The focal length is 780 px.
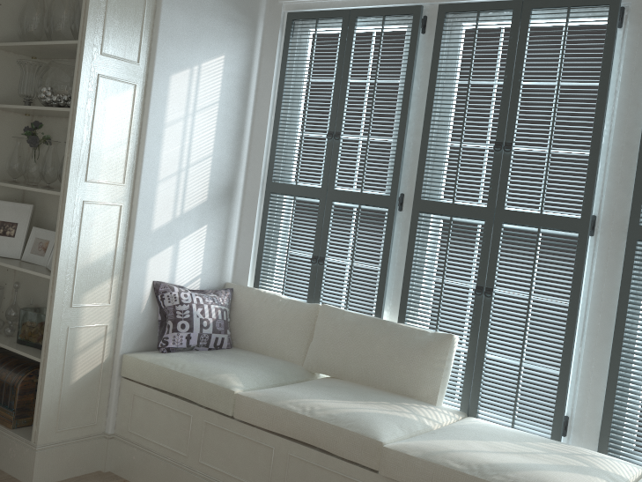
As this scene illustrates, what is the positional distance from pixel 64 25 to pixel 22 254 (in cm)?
134

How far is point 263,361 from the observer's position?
4.02 m

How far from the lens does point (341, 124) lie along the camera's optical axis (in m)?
4.14

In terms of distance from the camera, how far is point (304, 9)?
4351 millimetres

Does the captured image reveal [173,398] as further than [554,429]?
Yes

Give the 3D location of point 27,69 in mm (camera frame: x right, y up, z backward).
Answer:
(-1568, 918, -4099)

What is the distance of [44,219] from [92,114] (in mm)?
953

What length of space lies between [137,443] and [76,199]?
1253 millimetres

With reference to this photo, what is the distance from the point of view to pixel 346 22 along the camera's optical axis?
414 cm

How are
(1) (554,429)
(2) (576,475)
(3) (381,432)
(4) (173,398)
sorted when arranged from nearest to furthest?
(2) (576,475) → (3) (381,432) → (1) (554,429) → (4) (173,398)

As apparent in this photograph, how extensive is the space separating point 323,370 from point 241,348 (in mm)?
565

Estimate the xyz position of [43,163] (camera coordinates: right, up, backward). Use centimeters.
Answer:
(-145, 41, -403)

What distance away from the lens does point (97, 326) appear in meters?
3.86

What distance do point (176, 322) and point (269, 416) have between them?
90 centimetres

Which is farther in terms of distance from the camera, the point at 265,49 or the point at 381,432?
the point at 265,49

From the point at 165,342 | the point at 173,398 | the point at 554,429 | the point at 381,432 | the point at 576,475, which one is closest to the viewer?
the point at 576,475

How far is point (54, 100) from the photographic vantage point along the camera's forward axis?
3.85 m

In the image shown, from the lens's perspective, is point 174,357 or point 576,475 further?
point 174,357

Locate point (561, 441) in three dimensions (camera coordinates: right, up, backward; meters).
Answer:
(1.06, -0.88, -3.52)

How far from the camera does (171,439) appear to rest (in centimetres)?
376

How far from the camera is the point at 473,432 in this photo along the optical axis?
3.29 meters

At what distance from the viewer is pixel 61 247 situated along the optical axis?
11.9 ft

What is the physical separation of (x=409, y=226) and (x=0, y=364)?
2.21 meters
